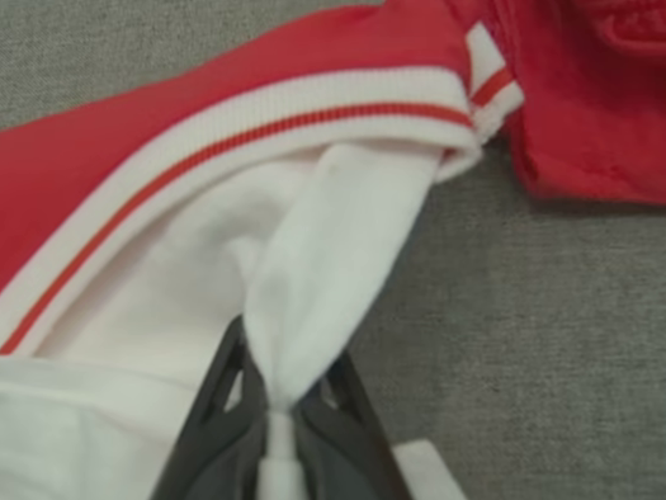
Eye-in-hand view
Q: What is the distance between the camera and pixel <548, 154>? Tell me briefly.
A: The depth of pixel <548, 154> is 13.5 cm.
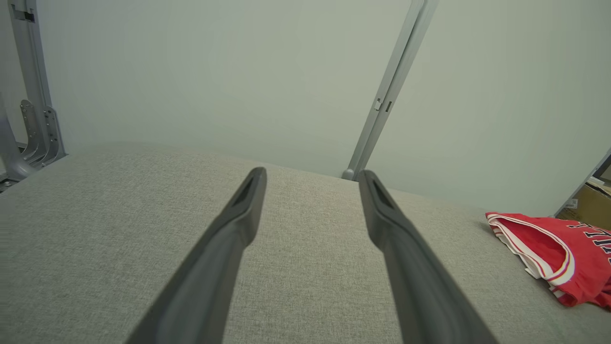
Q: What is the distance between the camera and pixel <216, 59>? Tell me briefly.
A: The depth of pixel <216, 59> is 54.2 cm.
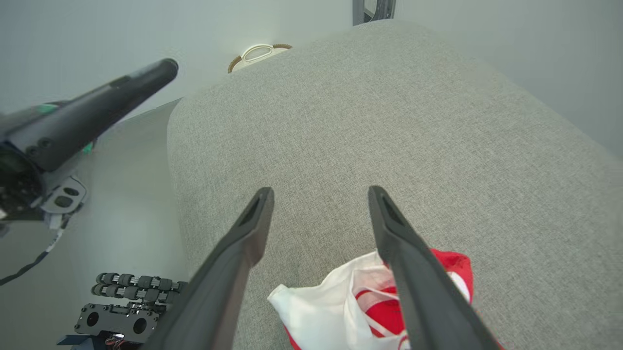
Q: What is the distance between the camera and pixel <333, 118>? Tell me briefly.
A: The depth of pixel <333, 118> is 25.3 cm.
